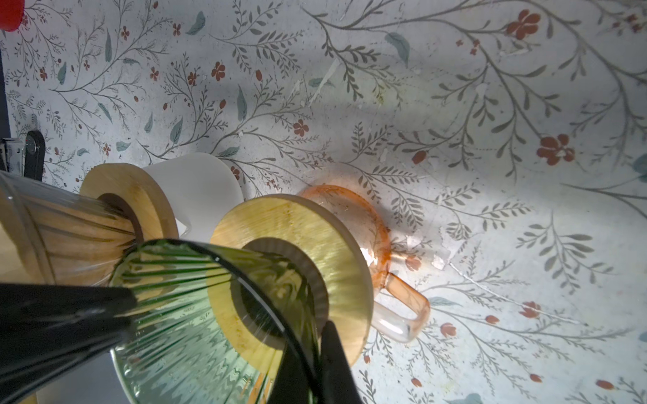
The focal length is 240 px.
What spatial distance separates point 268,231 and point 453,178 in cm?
13.8

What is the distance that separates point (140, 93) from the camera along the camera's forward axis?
10.88 inches

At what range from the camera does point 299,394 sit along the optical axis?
0.200ft

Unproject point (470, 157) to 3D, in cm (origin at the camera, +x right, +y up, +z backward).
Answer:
(10.4, 3.0, -17.3)

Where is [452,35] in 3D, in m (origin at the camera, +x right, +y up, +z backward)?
(0.088, 0.106, -0.165)

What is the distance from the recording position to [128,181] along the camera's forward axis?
0.16 m

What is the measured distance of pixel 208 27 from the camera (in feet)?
0.75

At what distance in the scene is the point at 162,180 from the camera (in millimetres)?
174

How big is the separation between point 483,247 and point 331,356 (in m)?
0.16

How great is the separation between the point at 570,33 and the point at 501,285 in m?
0.15

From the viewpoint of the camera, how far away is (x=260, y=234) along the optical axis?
0.433 feet

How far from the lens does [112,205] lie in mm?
163

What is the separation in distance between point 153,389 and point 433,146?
20.8 cm

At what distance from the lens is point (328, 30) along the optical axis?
0.19 meters

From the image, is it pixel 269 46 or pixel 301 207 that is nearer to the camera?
pixel 301 207

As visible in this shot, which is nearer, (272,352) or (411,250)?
(272,352)

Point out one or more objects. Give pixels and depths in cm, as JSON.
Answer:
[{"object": "orange mug", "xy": [406, 294], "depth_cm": 19.9}]

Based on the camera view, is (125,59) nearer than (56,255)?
No
